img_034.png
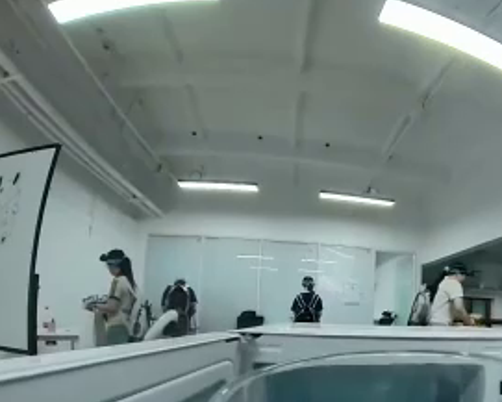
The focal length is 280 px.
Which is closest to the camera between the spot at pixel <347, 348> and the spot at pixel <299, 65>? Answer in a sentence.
Comparing the spot at pixel <347, 348> and the spot at pixel <299, 65>, the smaller distance from the camera belongs to the spot at pixel <347, 348>.
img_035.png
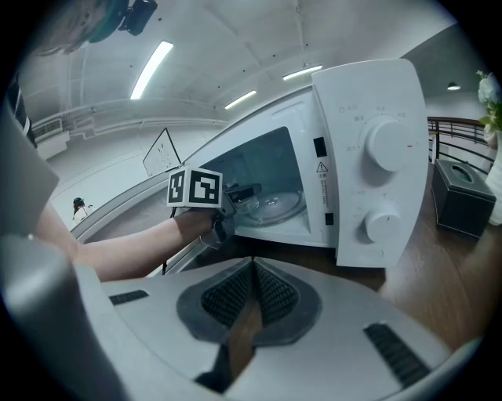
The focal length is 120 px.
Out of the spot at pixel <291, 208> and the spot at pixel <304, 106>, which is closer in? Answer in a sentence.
In the depth comparison of the spot at pixel <291, 208> and the spot at pixel <304, 106>, the closer one is the spot at pixel <304, 106>.
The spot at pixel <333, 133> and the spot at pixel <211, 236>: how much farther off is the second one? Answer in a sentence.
The spot at pixel <211, 236> sits deeper in the scene than the spot at pixel <333, 133>, by 0.5 feet.
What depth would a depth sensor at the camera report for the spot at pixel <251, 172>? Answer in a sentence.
Along the camera's viewing axis, the spot at pixel <251, 172> is 1.7 feet out.
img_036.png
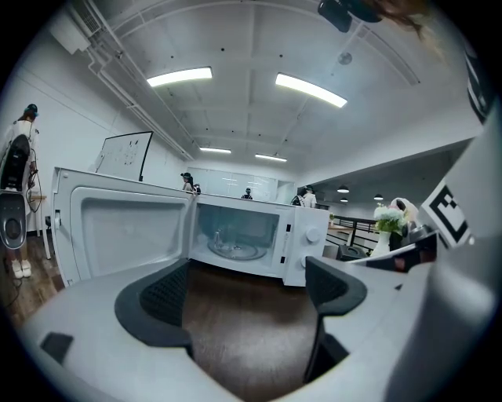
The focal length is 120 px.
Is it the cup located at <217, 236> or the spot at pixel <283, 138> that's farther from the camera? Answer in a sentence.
Given the cup located at <217, 236> and the spot at pixel <283, 138>, the farther one from the lens is the spot at pixel <283, 138>.
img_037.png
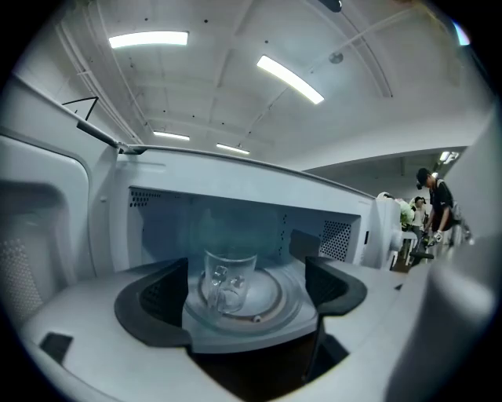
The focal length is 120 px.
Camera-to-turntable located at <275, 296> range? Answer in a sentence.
The turntable located at <275, 296> sits 0.6 feet from the camera.
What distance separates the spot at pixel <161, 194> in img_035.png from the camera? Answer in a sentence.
Relative to the camera, the spot at pixel <161, 194> in img_035.png sits at a depth of 0.8 feet.
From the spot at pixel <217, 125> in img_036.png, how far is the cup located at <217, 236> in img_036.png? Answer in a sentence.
The spot at pixel <217, 125> in img_036.png and the cup located at <217, 236> in img_036.png sit about 16.1 feet from each other.
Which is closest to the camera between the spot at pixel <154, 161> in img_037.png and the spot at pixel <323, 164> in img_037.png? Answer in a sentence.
Looking at the spot at pixel <154, 161> in img_037.png and the spot at pixel <323, 164> in img_037.png, what sits nearer the lens is the spot at pixel <154, 161> in img_037.png.
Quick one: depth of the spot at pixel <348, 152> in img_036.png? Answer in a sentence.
The spot at pixel <348, 152> in img_036.png lies at roughly 8.7 feet from the camera.
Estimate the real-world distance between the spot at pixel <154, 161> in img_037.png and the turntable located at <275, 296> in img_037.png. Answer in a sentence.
A string stretched from the spot at pixel <154, 161> in img_037.png to the turntable located at <275, 296> in img_037.png would measure 0.9 feet.
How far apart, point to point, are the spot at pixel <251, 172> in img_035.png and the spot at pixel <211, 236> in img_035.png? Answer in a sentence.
The estimated distance from the spot at pixel <211, 236> in img_035.png to the spot at pixel <251, 172> in img_035.png is 1.2 feet.
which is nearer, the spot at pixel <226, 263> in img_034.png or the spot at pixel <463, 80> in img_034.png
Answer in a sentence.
Between the spot at pixel <226, 263> in img_034.png and the spot at pixel <463, 80> in img_034.png, the one closer to the camera is the spot at pixel <463, 80> in img_034.png.
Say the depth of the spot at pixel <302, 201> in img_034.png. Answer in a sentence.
The depth of the spot at pixel <302, 201> in img_034.png is 18.5 feet.
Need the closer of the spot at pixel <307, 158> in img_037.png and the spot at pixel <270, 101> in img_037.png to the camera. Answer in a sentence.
Looking at the spot at pixel <307, 158> in img_037.png and the spot at pixel <270, 101> in img_037.png, the camera sits closer to the spot at pixel <270, 101> in img_037.png.
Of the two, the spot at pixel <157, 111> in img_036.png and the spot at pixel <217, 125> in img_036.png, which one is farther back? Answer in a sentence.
Of the spot at pixel <157, 111> in img_036.png and the spot at pixel <217, 125> in img_036.png, the one with the larger depth is the spot at pixel <217, 125> in img_036.png.
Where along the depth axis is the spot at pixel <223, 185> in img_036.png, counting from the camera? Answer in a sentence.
The distance between the lens and the spot at pixel <223, 185> in img_036.png is 17.5 feet.
